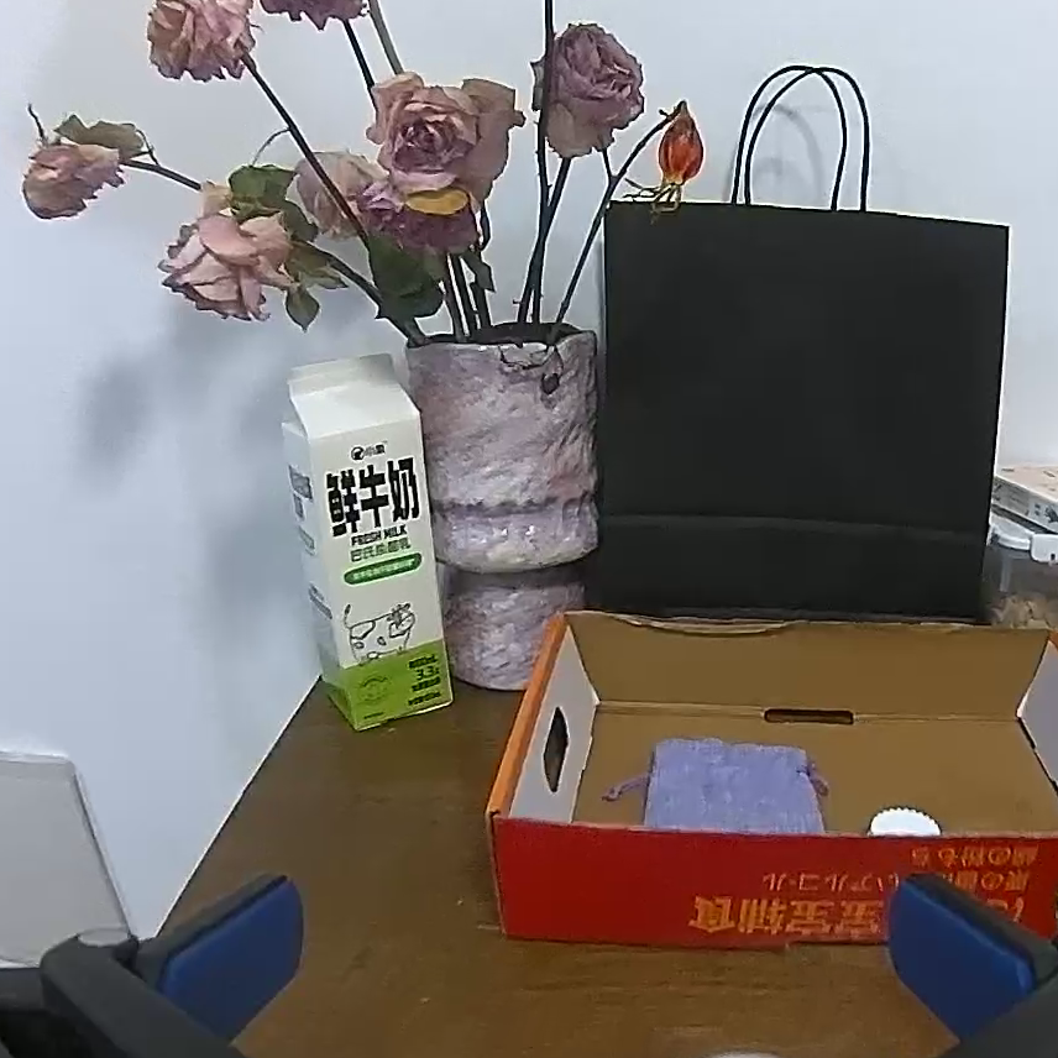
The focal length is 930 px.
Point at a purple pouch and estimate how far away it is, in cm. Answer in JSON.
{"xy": [733, 786], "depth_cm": 51.3}
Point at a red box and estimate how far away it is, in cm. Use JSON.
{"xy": [838, 895], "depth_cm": 38.2}
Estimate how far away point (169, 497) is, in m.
0.72
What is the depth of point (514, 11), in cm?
54.0
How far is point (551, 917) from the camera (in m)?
0.40
